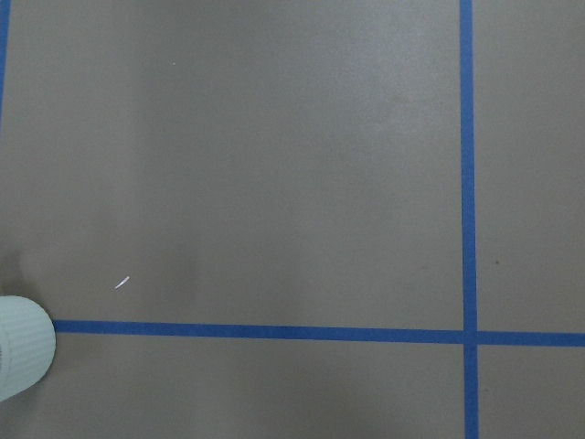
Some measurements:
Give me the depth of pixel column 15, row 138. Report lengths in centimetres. 36
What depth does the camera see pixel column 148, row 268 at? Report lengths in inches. 13
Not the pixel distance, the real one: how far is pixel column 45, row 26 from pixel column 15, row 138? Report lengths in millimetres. 102
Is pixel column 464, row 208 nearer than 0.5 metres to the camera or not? yep
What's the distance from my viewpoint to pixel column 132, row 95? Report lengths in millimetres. 356
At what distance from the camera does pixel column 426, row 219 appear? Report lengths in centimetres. 33
